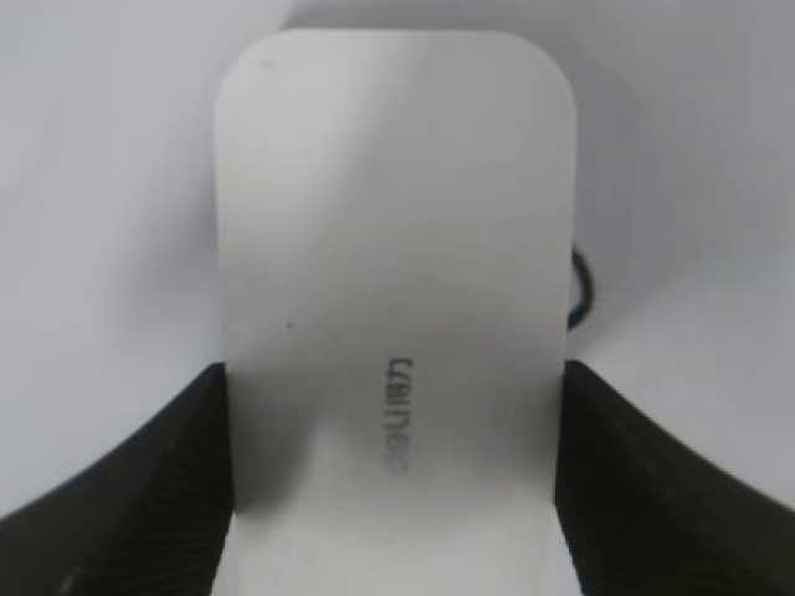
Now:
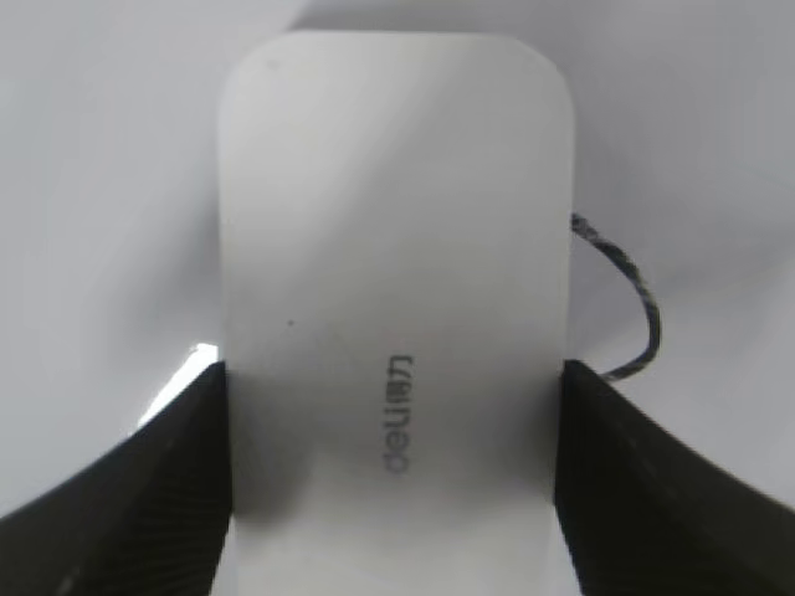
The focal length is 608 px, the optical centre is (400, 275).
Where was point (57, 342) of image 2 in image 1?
[71, 354]
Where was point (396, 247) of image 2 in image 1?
[345, 229]
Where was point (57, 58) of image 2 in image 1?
[34, 86]
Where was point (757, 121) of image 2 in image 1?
[741, 54]
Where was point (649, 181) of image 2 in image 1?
[631, 133]
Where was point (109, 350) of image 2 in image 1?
[119, 358]
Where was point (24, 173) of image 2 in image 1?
[19, 198]
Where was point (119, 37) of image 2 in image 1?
[87, 57]
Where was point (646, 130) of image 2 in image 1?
[622, 80]
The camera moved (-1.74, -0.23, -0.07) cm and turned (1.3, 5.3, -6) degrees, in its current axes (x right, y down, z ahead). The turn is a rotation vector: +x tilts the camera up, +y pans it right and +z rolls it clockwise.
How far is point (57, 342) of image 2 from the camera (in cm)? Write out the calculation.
Same point in image 1: (71, 354)
Lens distortion: small
Corrected for the turn = (71, 354) rotated by (-1.3, -5.3, 6) degrees = (-14, 333)
Disparity in x = -14 − 57 = -71 px
Pixels from centre = -14 − 400 = -414 px
Depth = (focal length × move right − pixels from centre × move ahead) / disparity = (608 × (-1.74) − (-414) × (-0.07)) / (-71) = (-1057.92 − 28.98) / (-71) = -1086.9 / (-71) = 15.3 cm
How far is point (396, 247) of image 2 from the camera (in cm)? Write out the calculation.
Same point in image 1: (345, 229)
Lens distortion: small
Corrected for the turn = (345, 229) rotated by (-1.3, -5.3, 6) degrees = (292, 234)
Disparity in x = 292 − 396 = -104 px
Pixels from centre = 292 − 400 = -108 px
Depth = (focal length × move right − pixels from centre × move ahead) / disparity = (608 × (-1.74) − (-108) × (-0.07)) / (-104) = (-1057.92 − 7.56) / (-104) = -1065.48 / (-104) = 10.2 cm
